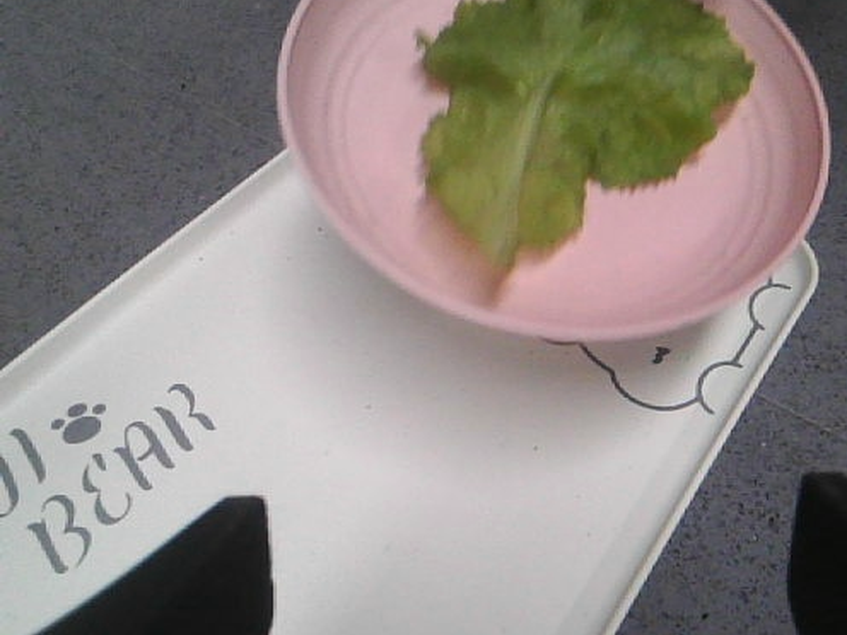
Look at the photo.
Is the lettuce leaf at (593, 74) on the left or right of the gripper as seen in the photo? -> right
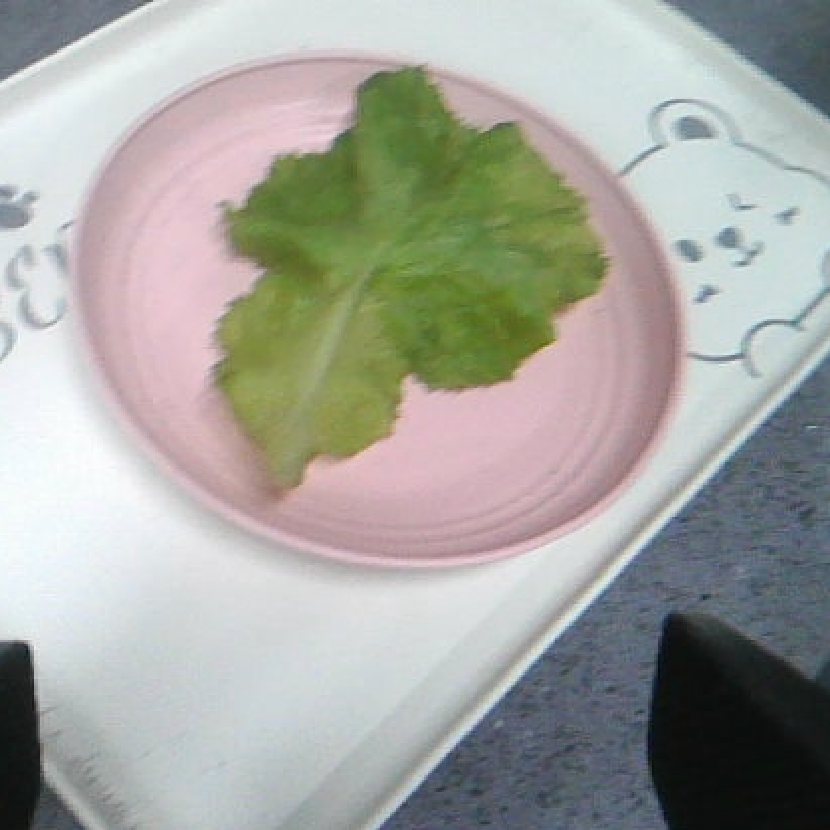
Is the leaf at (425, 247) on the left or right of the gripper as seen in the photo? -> right
